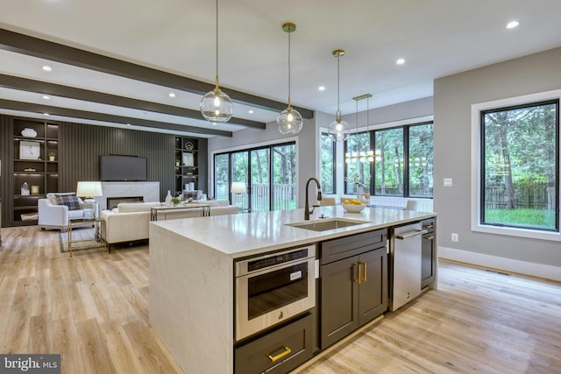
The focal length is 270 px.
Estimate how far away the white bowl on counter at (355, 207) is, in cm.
306.4
